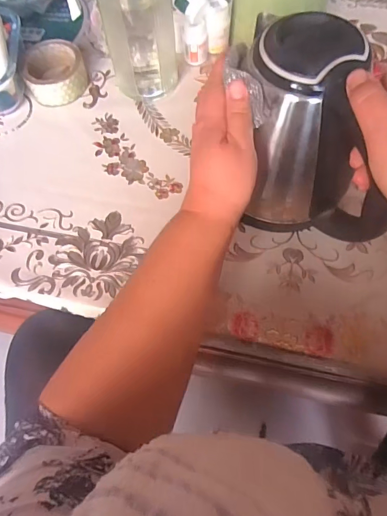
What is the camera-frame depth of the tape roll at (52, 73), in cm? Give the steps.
Edge pixels: (55, 39), (55, 107)
Real span across the line of sight ≈ 9.6 cm
Span in the image = 107 - 39 = 68 px
Focal length ≈ 390 px
Depth = focal length · real span / span in the image = 390 · 9.6 / 68 = 55.1 cm
